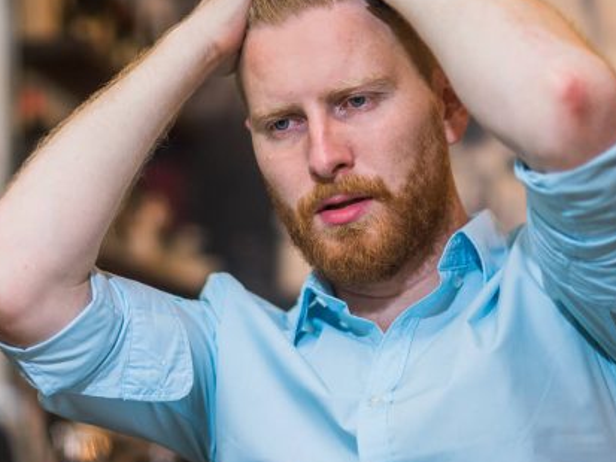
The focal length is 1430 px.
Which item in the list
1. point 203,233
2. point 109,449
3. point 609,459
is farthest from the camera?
point 203,233

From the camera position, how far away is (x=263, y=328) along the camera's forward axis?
1.58 meters

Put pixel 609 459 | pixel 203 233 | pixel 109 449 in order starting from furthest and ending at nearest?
pixel 203 233
pixel 109 449
pixel 609 459

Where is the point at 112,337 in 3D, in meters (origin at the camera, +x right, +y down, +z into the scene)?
(-0.21, 0.11, 1.52)

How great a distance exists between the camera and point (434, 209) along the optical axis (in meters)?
1.60

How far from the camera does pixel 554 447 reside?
4.59 ft

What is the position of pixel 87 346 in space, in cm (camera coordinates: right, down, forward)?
(-23, 12, 149)

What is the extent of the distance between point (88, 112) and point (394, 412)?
474 millimetres

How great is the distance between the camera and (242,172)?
4.71 metres

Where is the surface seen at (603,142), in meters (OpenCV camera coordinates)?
(0.25, -0.08, 1.25)

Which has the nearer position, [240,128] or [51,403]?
[51,403]

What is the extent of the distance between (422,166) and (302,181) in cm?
13

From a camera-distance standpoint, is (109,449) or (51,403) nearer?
(51,403)

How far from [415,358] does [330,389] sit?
0.10 m

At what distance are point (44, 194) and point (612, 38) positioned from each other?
122 inches

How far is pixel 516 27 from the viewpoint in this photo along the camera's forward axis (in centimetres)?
131

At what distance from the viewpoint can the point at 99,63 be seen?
414cm

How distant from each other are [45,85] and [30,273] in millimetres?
2914

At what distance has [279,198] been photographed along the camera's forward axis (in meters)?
1.59

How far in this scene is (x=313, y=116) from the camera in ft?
5.03

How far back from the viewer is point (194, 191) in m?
4.74

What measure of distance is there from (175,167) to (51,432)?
4.53 ft

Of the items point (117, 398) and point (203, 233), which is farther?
point (203, 233)
